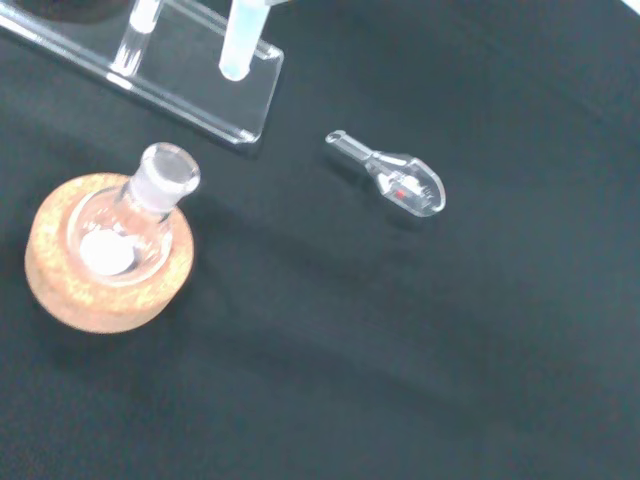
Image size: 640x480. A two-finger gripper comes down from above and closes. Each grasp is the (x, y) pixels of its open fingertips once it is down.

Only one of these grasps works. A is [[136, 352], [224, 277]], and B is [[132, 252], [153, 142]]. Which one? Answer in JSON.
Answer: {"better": "B", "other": "slips"}

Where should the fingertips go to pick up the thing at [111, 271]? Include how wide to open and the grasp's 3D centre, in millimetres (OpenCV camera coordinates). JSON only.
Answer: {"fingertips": [[83, 153], [203, 255]], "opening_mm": 71, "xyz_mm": [-83, -17, 285]}

